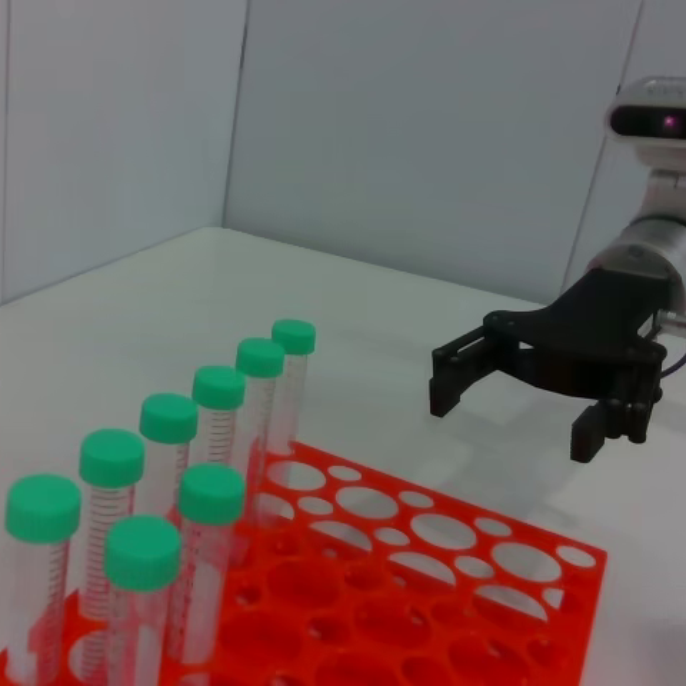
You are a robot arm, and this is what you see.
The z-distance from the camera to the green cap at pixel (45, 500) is 24.8 centimeters.
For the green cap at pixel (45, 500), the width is 2.0 centimeters.
